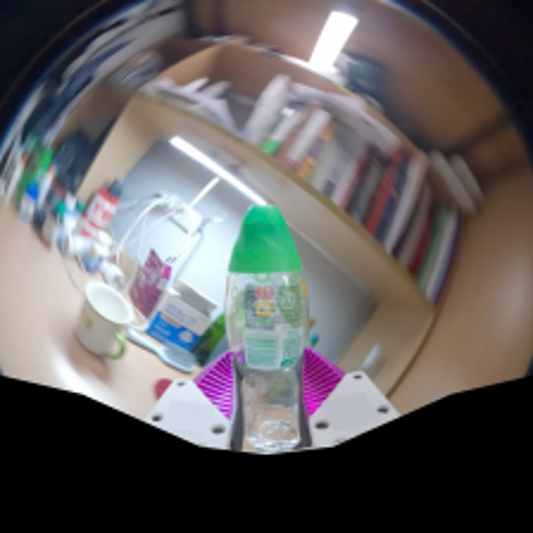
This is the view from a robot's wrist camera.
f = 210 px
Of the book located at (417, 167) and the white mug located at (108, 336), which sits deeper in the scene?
book
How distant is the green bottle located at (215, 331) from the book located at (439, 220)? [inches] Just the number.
27.8
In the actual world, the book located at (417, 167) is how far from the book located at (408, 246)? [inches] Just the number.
8.5
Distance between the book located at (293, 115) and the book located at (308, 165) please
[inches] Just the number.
6.3
